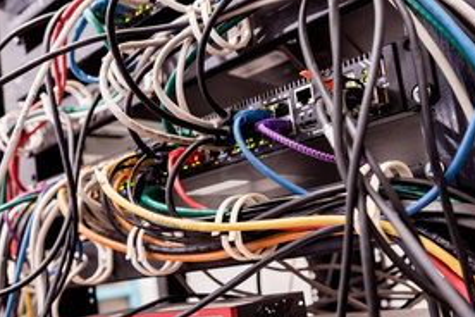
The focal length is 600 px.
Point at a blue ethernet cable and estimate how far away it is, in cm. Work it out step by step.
Position in the image: (248, 152)
Edge pixels: (238, 114), (295, 193)
Size in the image = √((295 - 238)² + (193 - 114)²) = 97 px
Real size ≈ 9.0 cm
Distance = focal length · real size / size in the image = 600 · 9.0 / 97 = 55.7 cm
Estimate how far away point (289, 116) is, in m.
0.554
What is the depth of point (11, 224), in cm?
78.8
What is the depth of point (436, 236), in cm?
43.7
